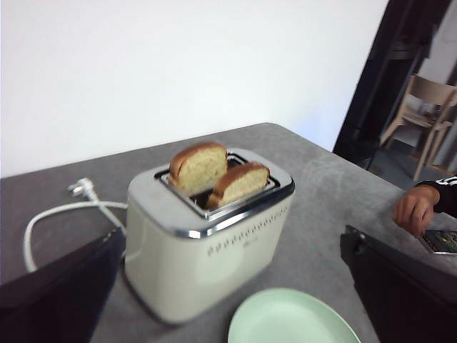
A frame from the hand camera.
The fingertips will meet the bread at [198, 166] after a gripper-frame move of 2.0 inches left, 3.4 inches down and 13.2 inches forward.
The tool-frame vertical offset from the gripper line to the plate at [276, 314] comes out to 12.2 inches down.
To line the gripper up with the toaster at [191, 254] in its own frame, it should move 2.0 inches left and 6.3 inches down.
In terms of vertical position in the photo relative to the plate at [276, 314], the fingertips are further up.
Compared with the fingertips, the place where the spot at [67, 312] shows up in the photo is lower.
